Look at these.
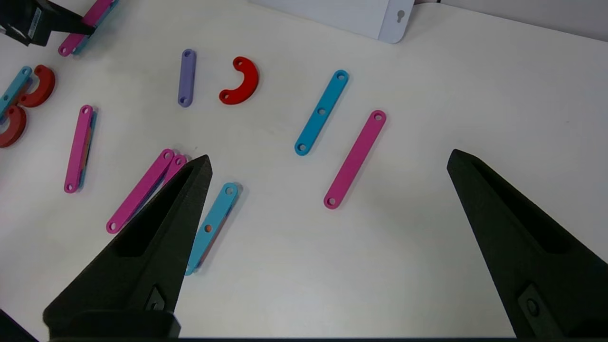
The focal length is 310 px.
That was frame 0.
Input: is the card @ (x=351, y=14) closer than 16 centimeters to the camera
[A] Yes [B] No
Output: [B]
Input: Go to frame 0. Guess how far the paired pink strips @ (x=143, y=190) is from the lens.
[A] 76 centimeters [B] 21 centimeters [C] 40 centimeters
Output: [C]
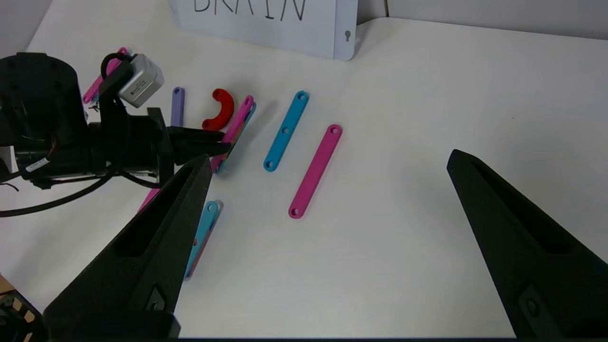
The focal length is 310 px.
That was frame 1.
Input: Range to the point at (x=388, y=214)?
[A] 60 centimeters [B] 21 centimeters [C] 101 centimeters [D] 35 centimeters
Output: [D]
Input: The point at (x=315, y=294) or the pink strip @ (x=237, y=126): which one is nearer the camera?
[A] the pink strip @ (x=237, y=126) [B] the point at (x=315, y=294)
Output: [B]
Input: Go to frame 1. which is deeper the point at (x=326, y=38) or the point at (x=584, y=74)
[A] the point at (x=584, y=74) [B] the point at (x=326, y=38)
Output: [B]
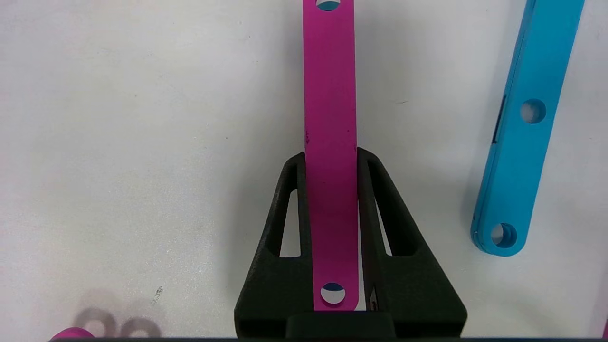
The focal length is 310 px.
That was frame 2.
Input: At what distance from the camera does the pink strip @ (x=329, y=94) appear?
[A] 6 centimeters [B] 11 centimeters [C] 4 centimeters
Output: [B]
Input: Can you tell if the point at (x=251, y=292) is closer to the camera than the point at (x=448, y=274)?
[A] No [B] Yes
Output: [B]
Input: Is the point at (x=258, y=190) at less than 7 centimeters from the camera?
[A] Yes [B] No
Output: [B]
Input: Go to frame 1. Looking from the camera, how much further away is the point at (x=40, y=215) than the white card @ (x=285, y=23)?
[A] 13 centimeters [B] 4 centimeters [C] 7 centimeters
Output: [A]
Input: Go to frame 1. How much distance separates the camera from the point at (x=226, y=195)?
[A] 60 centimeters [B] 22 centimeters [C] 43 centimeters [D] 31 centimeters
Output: [C]
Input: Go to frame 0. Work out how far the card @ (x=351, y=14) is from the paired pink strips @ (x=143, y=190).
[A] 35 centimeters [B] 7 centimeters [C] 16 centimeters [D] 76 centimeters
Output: [A]
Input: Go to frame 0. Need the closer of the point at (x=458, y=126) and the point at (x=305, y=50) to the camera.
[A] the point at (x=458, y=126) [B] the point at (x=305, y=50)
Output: [A]
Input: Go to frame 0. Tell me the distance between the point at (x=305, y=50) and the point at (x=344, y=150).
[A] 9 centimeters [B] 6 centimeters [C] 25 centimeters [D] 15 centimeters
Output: [D]
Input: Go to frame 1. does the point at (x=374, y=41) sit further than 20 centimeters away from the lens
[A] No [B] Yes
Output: [B]
